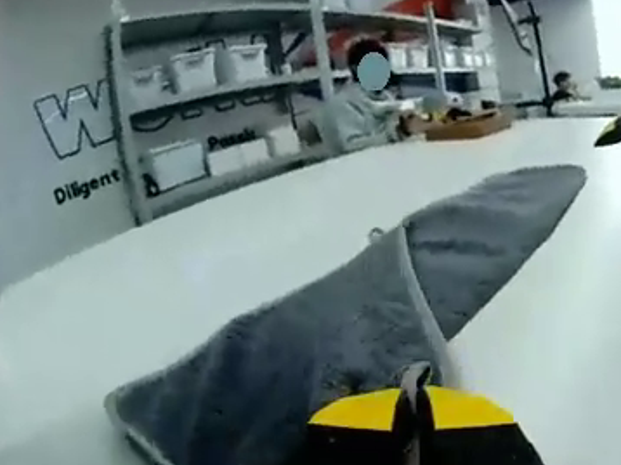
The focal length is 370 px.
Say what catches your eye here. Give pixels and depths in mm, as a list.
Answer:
- white table (611, 316): 193 mm
- long grey towel (370, 306): 297 mm

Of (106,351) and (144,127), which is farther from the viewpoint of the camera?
(144,127)

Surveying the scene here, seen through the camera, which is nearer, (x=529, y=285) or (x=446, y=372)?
(x=446, y=372)

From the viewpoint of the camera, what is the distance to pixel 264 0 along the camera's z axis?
286.2 centimetres

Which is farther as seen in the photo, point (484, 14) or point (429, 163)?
point (484, 14)

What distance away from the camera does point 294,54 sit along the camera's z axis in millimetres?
3120

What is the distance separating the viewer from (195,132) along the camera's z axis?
275.1cm

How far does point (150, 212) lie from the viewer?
7.258 feet

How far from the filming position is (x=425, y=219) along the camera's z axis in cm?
44.3

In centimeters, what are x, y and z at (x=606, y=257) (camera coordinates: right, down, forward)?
(27.4, 2.6, 26.4)

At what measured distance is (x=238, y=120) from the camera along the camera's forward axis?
295.9 centimetres

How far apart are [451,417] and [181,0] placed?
127.87 inches

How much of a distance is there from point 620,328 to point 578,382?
0.210 feet

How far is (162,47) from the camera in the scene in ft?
7.891

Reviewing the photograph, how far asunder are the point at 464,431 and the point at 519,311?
20.5 centimetres

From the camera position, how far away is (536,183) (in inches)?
19.44

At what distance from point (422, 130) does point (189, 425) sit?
59.38 inches

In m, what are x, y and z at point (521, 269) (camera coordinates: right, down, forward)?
(0.192, 0.036, 0.299)
